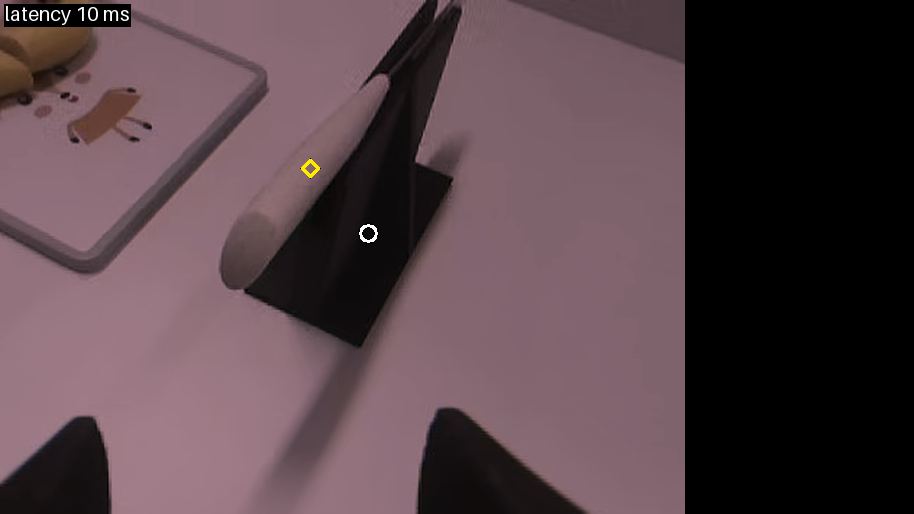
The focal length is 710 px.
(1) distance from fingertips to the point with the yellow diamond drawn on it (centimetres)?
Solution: 18.2
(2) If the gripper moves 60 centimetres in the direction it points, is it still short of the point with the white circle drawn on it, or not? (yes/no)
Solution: No.
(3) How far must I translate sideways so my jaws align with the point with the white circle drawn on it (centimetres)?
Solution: 6.7 to the right
